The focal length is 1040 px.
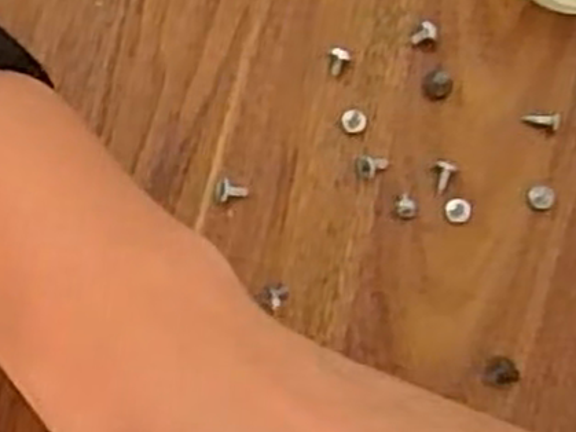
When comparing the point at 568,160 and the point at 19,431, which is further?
the point at 568,160

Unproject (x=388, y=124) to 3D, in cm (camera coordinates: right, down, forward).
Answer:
(3.0, -2.8, 31.4)

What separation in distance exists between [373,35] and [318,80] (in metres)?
0.023

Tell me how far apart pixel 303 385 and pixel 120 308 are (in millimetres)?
40

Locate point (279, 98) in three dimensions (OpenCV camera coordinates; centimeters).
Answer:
(-0.3, -3.6, 31.5)

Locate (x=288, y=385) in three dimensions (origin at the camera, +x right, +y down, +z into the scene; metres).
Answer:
(0.000, 0.034, 0.207)

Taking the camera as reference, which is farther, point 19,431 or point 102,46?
point 102,46

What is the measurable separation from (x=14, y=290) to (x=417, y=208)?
5.40 inches

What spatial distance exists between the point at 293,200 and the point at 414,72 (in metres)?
0.055

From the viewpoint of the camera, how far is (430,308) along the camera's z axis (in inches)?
11.93

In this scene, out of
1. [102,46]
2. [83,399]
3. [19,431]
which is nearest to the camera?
[83,399]

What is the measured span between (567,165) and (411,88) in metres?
0.051

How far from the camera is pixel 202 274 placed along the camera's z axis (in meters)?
0.225

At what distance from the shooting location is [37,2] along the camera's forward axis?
317 millimetres

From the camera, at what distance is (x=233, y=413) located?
0.658 ft

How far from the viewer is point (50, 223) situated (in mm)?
218

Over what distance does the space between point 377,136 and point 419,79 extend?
23 millimetres

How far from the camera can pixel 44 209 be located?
22.0cm

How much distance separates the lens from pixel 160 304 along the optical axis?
21.5 centimetres

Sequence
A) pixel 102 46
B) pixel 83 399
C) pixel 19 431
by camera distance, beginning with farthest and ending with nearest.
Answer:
pixel 102 46 > pixel 19 431 > pixel 83 399

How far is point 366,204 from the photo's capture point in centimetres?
30.8

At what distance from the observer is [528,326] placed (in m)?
0.304

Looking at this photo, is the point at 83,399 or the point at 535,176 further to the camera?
the point at 535,176
